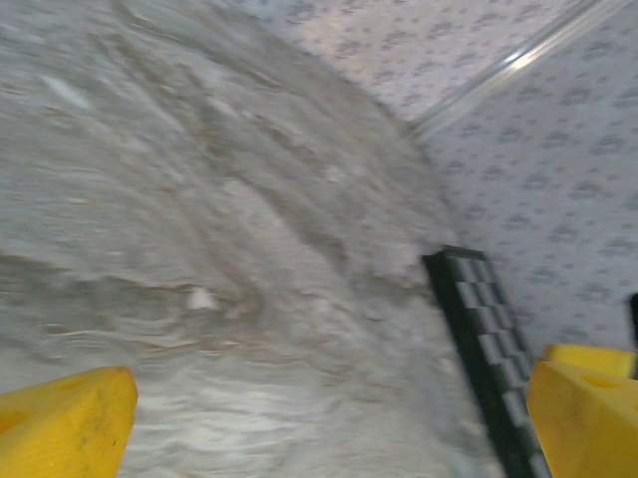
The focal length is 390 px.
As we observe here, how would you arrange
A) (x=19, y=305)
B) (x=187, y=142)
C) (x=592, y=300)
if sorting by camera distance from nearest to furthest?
(x=19, y=305) → (x=187, y=142) → (x=592, y=300)

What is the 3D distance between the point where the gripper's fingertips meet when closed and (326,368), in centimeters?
27.0

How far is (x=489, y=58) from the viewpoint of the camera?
0.80 meters

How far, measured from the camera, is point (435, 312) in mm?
558

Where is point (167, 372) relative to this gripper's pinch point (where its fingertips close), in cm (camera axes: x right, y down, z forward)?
(-10.0, 4.9, 15.3)

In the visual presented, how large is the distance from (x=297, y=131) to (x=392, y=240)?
0.657ft

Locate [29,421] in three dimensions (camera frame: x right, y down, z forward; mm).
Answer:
(-50, 31, 66)

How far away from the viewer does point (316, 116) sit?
0.56 m

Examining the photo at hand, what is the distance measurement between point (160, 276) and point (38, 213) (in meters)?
0.08

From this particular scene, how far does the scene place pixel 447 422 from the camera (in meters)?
0.46

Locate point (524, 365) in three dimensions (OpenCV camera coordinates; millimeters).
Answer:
(317, 199, 611)

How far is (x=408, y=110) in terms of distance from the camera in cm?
88.5

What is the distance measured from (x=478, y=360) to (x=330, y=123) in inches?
15.57

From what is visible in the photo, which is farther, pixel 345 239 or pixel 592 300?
pixel 592 300

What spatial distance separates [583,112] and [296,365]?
2.407ft

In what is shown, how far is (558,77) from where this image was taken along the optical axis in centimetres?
75.8

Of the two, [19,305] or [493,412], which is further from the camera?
[493,412]

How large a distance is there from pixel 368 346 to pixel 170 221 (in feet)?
0.77

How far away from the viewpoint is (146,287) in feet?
0.85

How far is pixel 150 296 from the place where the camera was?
25.9 centimetres

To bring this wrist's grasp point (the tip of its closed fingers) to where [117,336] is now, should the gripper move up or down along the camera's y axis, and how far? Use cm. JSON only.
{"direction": "down", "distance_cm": 2.3}

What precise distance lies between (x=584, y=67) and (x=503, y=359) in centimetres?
57.8

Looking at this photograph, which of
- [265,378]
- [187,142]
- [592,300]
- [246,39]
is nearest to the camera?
[265,378]

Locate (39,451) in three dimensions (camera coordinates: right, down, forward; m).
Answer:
(-0.047, 0.035, 0.064)

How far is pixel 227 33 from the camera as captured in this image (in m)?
0.48

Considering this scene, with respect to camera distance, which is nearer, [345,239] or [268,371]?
[268,371]

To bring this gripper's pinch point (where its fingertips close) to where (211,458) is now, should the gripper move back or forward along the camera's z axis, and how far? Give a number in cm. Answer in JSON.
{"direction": "forward", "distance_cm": 14.9}
